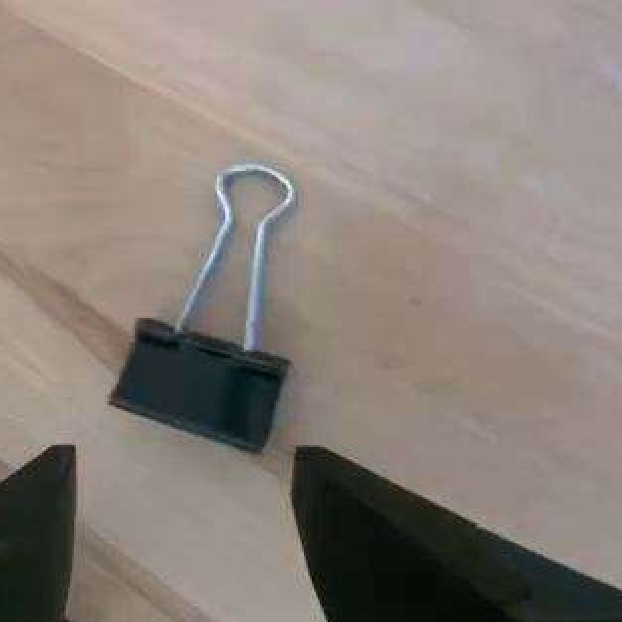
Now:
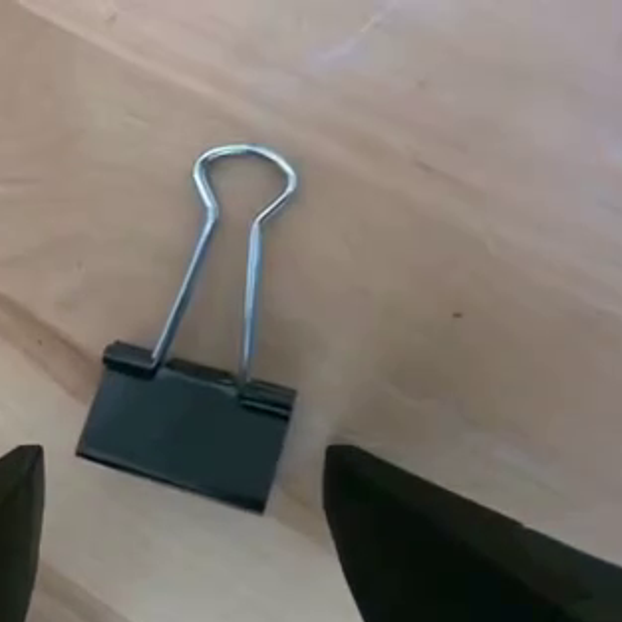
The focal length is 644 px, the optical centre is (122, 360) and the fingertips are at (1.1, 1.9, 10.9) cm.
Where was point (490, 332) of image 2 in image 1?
[444, 318]
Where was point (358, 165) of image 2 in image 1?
[341, 184]
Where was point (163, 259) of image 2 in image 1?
[187, 252]
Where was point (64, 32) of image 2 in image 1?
[121, 77]
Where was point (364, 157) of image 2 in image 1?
[346, 178]
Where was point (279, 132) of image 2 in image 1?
[281, 157]
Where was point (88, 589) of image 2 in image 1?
[107, 538]
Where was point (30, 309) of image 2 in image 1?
[75, 291]
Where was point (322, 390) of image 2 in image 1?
[309, 359]
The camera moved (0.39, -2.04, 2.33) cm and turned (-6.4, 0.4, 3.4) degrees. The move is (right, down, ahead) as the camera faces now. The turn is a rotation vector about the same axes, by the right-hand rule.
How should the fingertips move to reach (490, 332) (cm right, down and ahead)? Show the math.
Match in image 1: (444, 318)
Lens distortion: small
With the camera's turn undone = (444, 318) rotated by (6.4, -0.4, -3.4) degrees = (438, 226)
Shift in y = 226 − 332 = -106 px
Pixels from centre = 226 − 360 = -134 px
Depth = (focal length × move down − pixels from centre × move ahead) ÷ shift = (644 × (-2.04) − (-134) × 2.33) ÷ (-106) = (-1313.76 − (-312.22)) ÷ (-106) = -1001.54 ÷ (-106) = 9.4 cm
Right of the camera = (x − centre x) × depth ÷ focal length = (490 − 122) × 9.4 ÷ 644 = 5.4 cm
Down from the camera = (y − centre y) × depth ÷ focal length = (332 − 360) × 9.4 ÷ 644 = -0.4 cm
Offset = (right, down, depth) − fingertips = (5.4, -0.4, 9.4) − (1.1, 1.9, 10.9) = (4.3, -2.3, -1.5) cm
Would closing now pinch that exact spot? no
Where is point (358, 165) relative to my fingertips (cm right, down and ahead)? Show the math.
Match in image 1: (341, 184)
Lens distortion: small
With the camera's turn undone = (341, 184) rotated by (6.4, -0.4, -3.4) degrees = (331, 91)
Shift in y = 91 − 165 = -74 px
Pixels from centre = 91 − 360 = -269 px
Depth = (focal length × move down − pixels from centre × move ahead) ÷ shift = (644 × (-2.04) − (-269) × 2.33) ÷ (-74) = (-1313.76 − (-626.77)) ÷ (-74) = -686.99 ÷ (-74) = 9.3 cm
Right of the camera = (x − centre x) × depth ÷ focal length = (358 − 122) × 9.3 ÷ 644 = 3.4 cm
Down from the camera = (y − centre y) × depth ÷ focal length = (165 − 360) × 9.3 ÷ 644 = -2.8 cm
Offset = (right, down, depth) − fingertips = (3.4, -2.8, 9.3) − (1.1, 1.9, 10.9) = (2.3, -4.7, -1.6) cm
Would closing now pinch that exact spot? no
